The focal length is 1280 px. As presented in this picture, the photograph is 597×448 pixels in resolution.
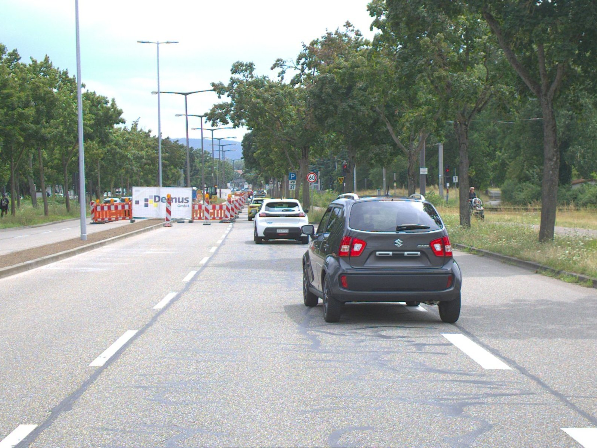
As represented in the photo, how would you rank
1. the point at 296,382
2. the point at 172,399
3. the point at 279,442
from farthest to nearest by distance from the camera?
the point at 296,382, the point at 172,399, the point at 279,442

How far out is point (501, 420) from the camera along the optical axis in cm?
880

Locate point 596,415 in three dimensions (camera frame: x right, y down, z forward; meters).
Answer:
(2.12, 1.35, 9.10)

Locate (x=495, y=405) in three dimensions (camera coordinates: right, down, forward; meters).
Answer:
(1.48, 1.35, 9.61)

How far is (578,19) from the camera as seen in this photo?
29169mm

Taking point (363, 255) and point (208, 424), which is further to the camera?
point (363, 255)

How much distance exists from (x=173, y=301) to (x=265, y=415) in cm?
993

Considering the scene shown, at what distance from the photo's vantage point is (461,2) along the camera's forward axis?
31.9 metres

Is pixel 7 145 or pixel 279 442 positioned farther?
pixel 7 145

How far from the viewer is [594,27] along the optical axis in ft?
97.4

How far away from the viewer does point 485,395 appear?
9.89 m

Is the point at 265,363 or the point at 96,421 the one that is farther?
the point at 265,363

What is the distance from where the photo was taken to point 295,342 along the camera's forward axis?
13.4 meters

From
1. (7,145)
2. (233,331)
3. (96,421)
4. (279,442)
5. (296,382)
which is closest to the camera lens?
(279,442)

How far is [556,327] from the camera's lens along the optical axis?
50.5 feet

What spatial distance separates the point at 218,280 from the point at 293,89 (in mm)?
54086

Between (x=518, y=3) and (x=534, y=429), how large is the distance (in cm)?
2302

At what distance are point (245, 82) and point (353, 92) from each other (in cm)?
1544

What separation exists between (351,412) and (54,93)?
69159mm

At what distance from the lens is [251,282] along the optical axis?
23.2m

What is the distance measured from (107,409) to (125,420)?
52 centimetres

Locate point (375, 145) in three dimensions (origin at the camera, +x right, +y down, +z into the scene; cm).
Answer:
(399, -403, 6658)

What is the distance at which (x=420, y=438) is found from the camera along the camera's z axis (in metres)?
8.16
